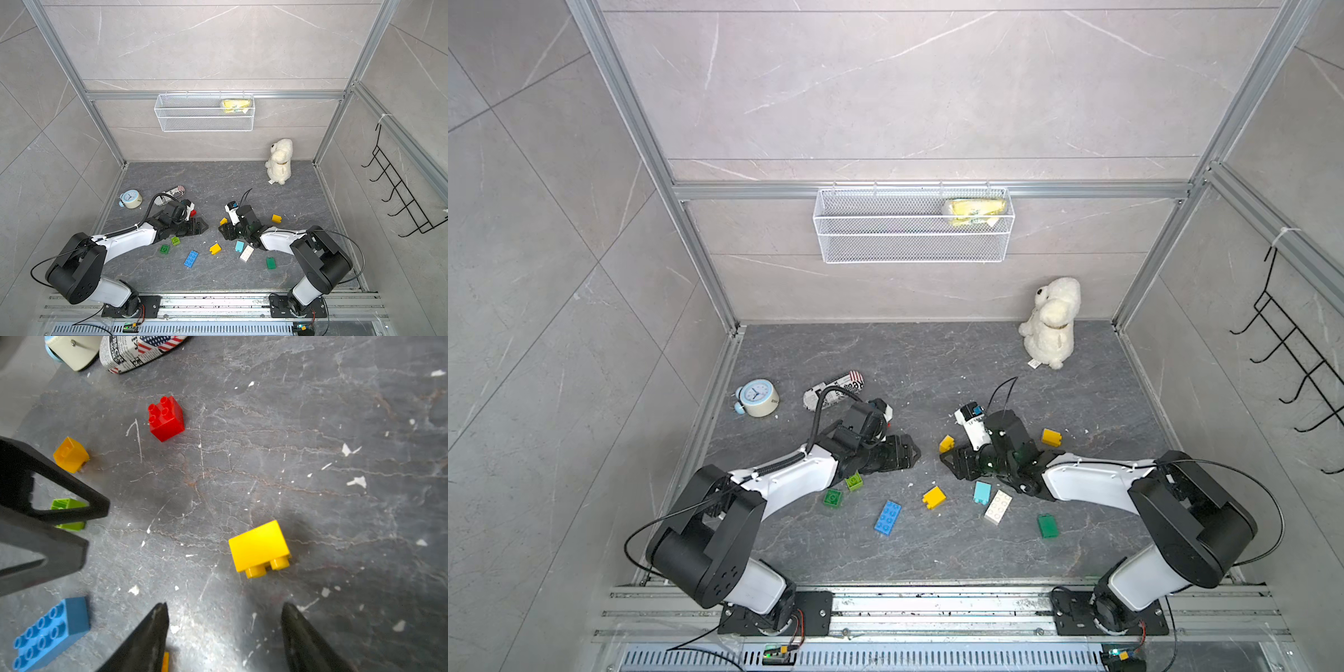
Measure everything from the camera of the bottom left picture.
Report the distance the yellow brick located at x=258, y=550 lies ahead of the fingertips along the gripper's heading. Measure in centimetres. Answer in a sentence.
Only counting the approach direction, the yellow brick located at x=258, y=550 is forward of the fingertip plane by 2.5 centimetres.
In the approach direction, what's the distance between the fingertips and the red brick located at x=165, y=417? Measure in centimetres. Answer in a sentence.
The along-axis distance from the fingertips to the red brick located at x=165, y=417 works out to 14.3 centimetres.
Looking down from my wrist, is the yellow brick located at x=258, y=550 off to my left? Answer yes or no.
no
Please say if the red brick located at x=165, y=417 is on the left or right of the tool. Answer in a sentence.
With respect to the fingers, the red brick located at x=165, y=417 is located on the left.
